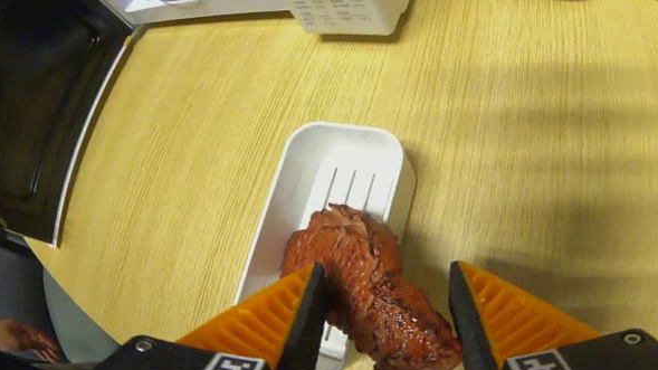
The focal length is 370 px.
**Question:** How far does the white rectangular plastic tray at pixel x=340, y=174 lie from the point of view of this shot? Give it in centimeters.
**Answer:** It's roughly 24.1 centimeters from the lens.

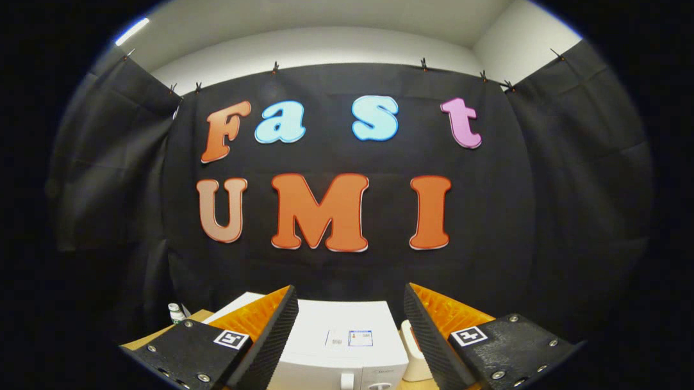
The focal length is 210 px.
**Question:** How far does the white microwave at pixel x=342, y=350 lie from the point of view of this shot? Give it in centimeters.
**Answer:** It's roughly 24.9 centimeters from the lens.

